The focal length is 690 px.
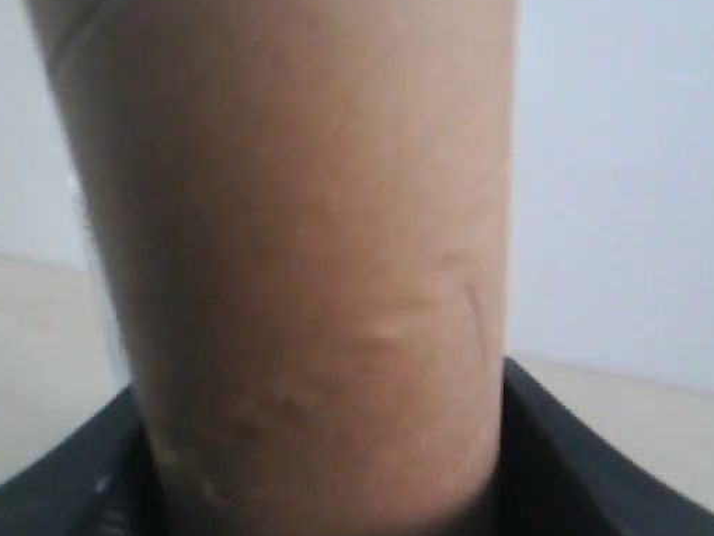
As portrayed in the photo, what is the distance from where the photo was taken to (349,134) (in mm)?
62

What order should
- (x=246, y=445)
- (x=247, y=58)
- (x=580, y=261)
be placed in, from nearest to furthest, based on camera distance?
(x=247, y=58) < (x=246, y=445) < (x=580, y=261)

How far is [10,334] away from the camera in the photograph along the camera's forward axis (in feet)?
2.388

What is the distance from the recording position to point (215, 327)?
0.231 feet

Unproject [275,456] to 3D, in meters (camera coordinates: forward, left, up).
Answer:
(0.077, 0.009, -0.021)

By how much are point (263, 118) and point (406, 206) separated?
0.017 m

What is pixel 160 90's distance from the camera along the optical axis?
0.193ft

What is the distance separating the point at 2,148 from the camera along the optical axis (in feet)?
2.524

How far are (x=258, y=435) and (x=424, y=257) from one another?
27 millimetres

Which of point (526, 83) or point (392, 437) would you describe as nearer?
point (392, 437)

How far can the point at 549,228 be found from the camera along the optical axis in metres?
0.538

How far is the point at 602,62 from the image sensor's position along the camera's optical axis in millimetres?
456

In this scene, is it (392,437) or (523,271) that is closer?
(392,437)

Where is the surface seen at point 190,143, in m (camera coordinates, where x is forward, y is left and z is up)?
(0.061, 0.015, 0.011)

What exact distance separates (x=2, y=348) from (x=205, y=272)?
72.7 cm

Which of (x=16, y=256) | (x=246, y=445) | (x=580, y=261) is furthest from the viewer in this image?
(x=16, y=256)

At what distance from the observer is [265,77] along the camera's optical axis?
0.058m

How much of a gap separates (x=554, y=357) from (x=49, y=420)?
0.428 m

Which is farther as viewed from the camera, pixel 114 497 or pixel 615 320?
pixel 615 320

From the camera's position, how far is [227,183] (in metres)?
0.062

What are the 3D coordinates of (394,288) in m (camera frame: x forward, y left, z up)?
(0.071, -0.004, -0.002)

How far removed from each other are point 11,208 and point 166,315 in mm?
843

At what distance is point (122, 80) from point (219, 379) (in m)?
0.032
